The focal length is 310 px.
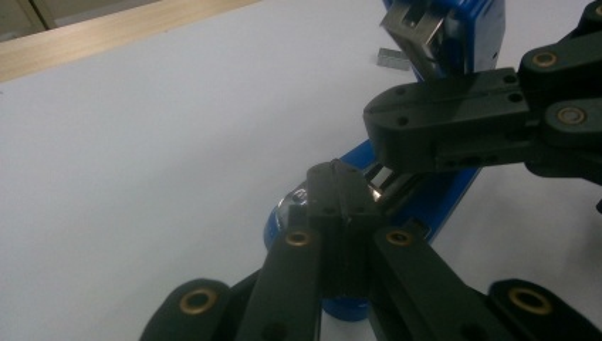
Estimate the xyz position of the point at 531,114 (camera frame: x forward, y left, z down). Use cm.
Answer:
(7.9, -5.9, -1.5)

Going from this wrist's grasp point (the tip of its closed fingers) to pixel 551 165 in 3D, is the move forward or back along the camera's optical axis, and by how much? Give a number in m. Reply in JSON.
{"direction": "back", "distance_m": 0.035}

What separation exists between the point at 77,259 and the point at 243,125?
101 mm

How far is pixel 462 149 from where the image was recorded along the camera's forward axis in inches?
3.26

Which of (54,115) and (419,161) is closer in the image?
(419,161)

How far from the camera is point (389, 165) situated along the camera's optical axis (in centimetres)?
9.5

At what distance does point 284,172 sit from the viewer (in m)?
0.161

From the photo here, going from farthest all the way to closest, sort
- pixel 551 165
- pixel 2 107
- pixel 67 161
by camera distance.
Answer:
pixel 2 107, pixel 67 161, pixel 551 165

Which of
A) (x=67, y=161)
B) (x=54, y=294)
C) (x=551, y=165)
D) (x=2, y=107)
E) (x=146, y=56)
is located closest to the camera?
(x=551, y=165)

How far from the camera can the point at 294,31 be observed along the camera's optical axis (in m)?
0.253

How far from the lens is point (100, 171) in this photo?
15.3 cm

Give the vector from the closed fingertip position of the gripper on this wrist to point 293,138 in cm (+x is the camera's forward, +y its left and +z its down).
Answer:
(6.3, 1.4, -2.6)

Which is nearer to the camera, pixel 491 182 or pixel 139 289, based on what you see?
pixel 139 289

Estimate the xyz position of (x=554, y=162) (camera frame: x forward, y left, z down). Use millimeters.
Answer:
(78, -64, -2)

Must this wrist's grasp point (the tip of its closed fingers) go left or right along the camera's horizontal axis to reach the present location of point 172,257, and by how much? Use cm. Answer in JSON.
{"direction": "left", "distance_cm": 6.3}

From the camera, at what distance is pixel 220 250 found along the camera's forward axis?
0.430ft

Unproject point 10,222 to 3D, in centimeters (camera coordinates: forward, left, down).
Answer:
(13.2, 12.6, 2.2)

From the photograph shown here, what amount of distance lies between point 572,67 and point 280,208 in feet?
0.321

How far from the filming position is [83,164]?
0.508ft

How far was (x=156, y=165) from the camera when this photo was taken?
15.7 cm

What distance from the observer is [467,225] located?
148mm

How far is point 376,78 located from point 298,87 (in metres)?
0.058

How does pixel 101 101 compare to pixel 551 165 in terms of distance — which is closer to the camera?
pixel 551 165

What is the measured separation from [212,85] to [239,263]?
12.3 cm

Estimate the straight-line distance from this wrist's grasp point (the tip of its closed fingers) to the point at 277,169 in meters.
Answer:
0.053
